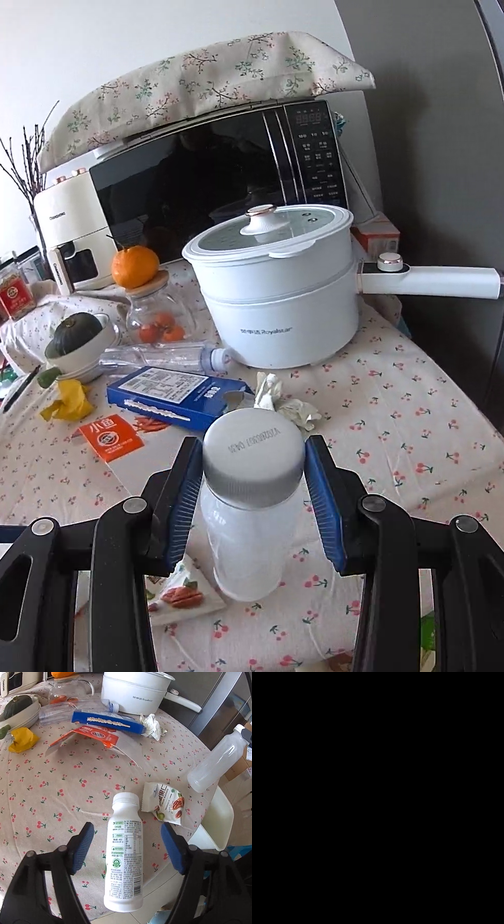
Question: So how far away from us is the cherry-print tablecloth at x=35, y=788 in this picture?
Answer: 17.2 centimetres

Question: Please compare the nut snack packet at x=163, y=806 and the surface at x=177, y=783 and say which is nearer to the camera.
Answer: the nut snack packet at x=163, y=806

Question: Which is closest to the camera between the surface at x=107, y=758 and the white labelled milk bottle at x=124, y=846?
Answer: the white labelled milk bottle at x=124, y=846

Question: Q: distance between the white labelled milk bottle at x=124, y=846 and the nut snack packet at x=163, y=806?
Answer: 11.2 centimetres

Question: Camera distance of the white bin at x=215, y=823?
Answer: 41.6 centimetres

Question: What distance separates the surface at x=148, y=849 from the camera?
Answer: 17.7 centimetres

